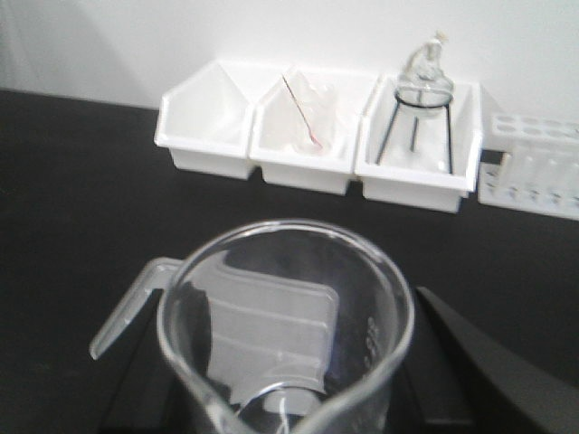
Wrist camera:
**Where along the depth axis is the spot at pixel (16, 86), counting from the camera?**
1.037 metres

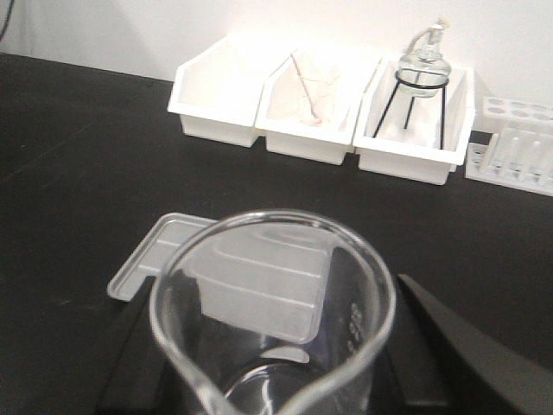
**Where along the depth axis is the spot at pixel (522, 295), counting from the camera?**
0.474 metres

